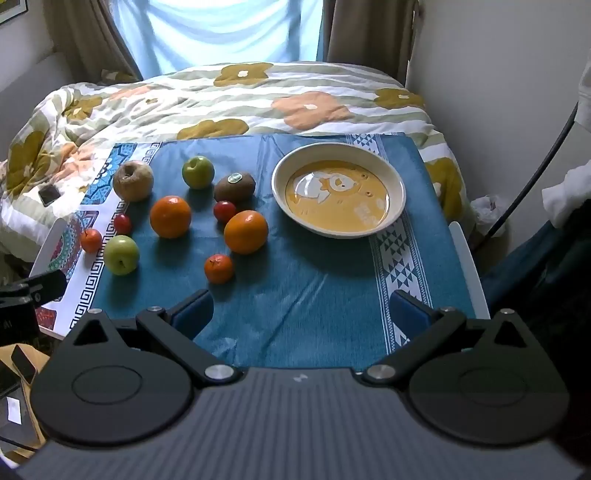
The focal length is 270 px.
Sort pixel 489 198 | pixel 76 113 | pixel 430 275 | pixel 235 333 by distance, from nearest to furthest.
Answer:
1. pixel 235 333
2. pixel 430 275
3. pixel 489 198
4. pixel 76 113

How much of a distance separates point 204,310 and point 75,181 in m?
1.020

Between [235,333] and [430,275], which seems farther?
[430,275]

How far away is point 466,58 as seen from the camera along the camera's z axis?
2.659 feet

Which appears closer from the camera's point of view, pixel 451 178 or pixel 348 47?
pixel 451 178

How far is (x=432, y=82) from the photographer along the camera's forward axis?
1.113 m

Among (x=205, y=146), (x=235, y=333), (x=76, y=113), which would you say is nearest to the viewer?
(x=235, y=333)

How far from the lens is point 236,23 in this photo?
1.278 meters

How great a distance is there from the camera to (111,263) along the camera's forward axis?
303mm

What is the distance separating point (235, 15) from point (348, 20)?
25.98 inches

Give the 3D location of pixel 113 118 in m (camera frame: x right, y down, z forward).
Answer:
(-0.839, -0.498, 0.965)

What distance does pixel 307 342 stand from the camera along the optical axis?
0.289 m

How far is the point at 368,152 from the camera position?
1.477 ft

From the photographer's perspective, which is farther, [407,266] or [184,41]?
[184,41]

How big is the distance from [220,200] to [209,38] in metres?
1.525

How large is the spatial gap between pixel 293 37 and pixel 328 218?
5.030ft

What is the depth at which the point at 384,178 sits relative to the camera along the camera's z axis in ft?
1.441

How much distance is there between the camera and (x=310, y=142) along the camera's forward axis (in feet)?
1.723

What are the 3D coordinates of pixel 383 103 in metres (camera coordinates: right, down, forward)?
(0.346, -0.513, 1.011)

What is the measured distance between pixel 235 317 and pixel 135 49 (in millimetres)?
1890

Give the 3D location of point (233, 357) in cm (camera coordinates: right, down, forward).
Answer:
(-7.2, 14.2, 27.3)

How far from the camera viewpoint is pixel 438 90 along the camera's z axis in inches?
42.65

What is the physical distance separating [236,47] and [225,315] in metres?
1.670
